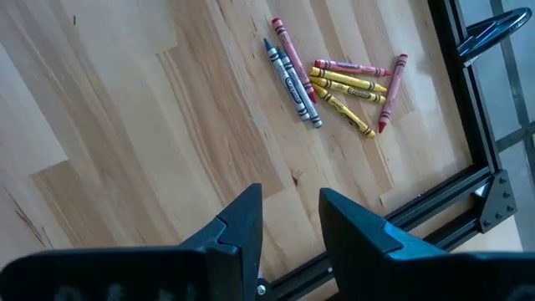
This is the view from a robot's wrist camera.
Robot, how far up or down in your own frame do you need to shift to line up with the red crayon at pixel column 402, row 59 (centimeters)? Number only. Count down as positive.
-4.5

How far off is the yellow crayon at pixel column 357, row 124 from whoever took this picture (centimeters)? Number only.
29.6

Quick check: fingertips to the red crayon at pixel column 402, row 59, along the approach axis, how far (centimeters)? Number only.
22.5

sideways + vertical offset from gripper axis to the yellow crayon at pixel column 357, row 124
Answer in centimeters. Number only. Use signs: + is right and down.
[8.2, 2.1]

